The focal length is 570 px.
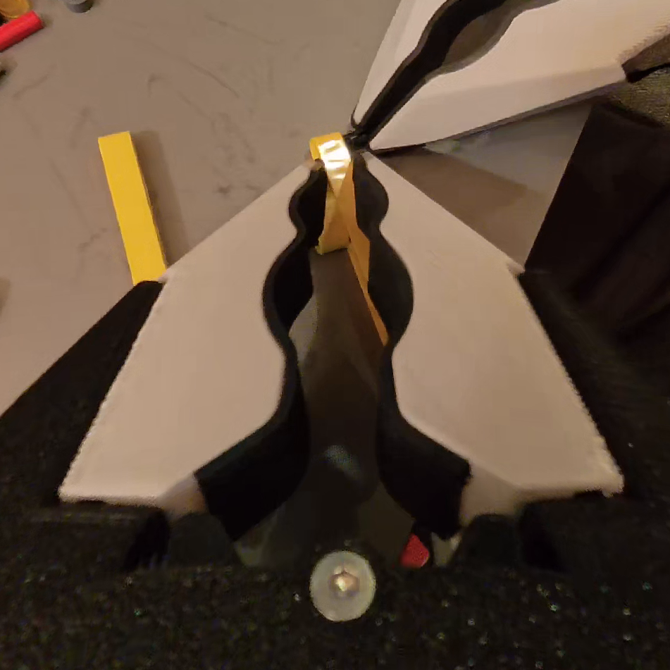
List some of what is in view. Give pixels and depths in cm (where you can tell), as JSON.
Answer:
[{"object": "flat yellow strip", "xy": [132, 206], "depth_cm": 13.8}, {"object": "thin yellow beam", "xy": [335, 206]}]

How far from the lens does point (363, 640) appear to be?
2.23 inches

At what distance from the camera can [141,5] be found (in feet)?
0.49

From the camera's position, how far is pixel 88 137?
0.474 feet

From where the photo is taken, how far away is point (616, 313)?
26.1cm

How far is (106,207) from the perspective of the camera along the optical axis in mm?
143

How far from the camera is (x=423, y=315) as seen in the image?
0.09m
